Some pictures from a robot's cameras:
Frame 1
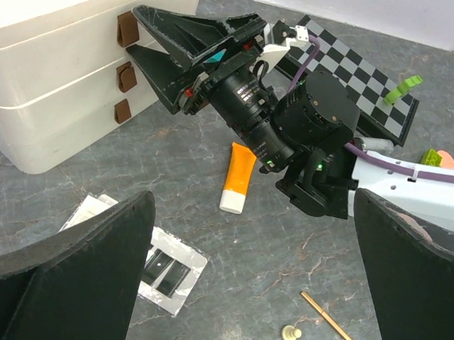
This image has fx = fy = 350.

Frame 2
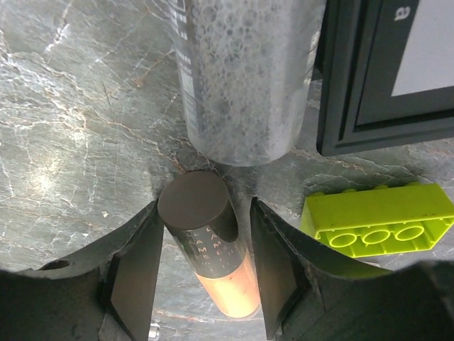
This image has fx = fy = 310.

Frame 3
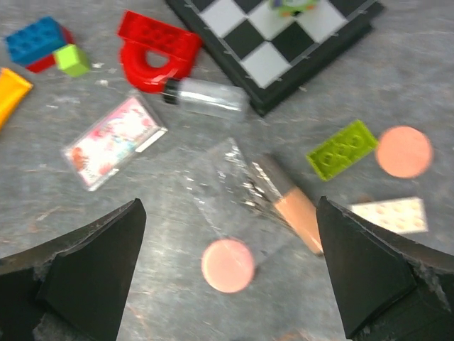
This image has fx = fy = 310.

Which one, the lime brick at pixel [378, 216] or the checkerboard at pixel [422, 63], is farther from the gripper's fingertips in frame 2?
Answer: the checkerboard
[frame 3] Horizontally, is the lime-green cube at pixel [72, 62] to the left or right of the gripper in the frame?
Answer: left
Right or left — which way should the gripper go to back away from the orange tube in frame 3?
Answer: right
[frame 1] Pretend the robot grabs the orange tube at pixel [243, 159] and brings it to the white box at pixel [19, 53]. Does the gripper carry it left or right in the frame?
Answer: left
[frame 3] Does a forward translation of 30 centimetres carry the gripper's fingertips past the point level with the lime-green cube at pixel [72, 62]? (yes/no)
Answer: yes
